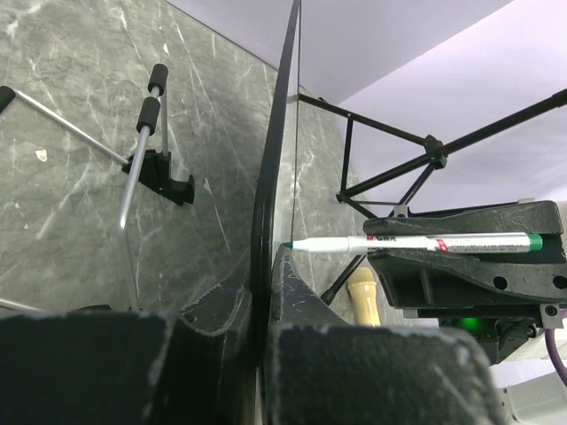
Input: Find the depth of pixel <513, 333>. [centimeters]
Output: 30.4 centimeters
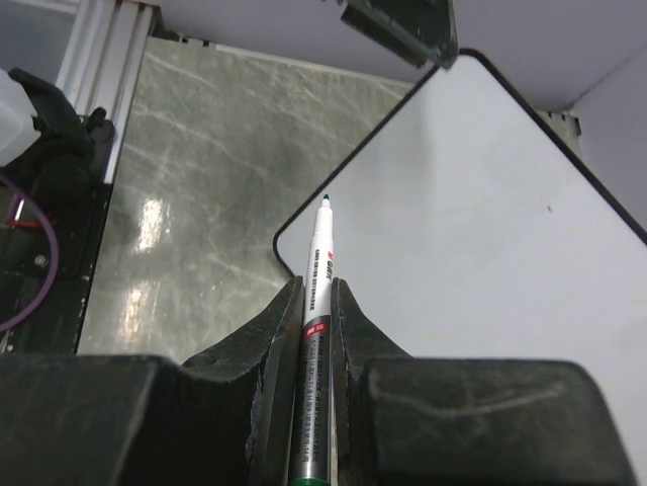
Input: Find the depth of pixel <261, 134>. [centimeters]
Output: 54.6 centimeters
